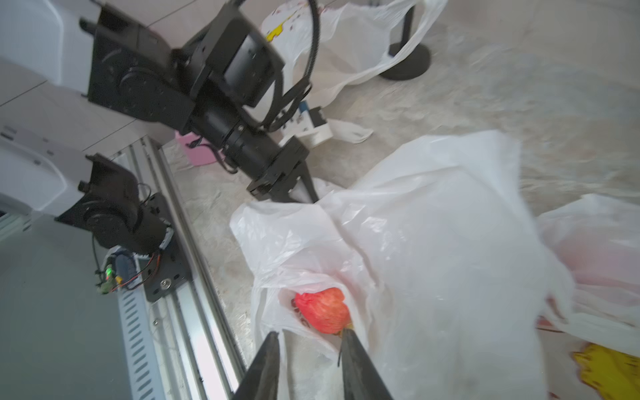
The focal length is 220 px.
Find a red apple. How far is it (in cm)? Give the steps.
Position in the image: (323, 310)
Edge pixels: (319, 292), (326, 333)
Span in the image = √((326 - 319)² + (333 - 292)²) = 42 px
True span ≈ 4.4 cm
Distance from the camera = focal length · true span / span in the image = 220 · 4.4 / 42 = 23.0 cm
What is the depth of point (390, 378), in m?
0.192
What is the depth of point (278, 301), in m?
0.238
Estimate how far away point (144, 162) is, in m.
0.490
